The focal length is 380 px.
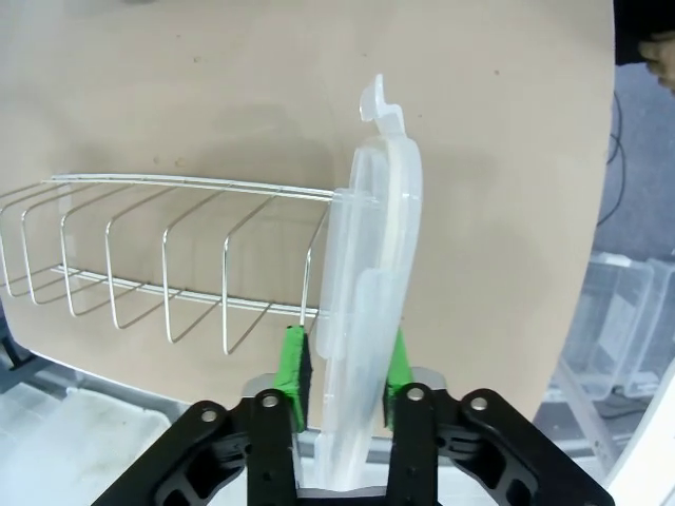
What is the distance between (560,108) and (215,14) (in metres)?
0.251

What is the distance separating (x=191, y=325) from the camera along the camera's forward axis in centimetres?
30.3

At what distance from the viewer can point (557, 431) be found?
1.271 m

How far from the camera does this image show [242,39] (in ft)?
0.757

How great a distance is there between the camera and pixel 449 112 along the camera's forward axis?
0.232 metres

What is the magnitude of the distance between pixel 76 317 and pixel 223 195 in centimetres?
21.5

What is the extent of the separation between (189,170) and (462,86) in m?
0.201

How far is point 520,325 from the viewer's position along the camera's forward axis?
0.897ft

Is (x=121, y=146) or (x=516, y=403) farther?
(x=516, y=403)

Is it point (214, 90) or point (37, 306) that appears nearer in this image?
point (214, 90)

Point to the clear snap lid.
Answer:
(380, 242)

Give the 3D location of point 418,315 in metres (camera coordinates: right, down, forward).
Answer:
(0.060, 0.042, 0.279)

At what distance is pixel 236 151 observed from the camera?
257mm

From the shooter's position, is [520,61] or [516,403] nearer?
[520,61]

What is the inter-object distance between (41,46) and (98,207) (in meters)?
0.178

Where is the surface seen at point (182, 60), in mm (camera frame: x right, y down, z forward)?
(-113, -145, 239)

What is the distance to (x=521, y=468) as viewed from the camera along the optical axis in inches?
2.96

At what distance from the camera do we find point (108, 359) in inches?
13.07
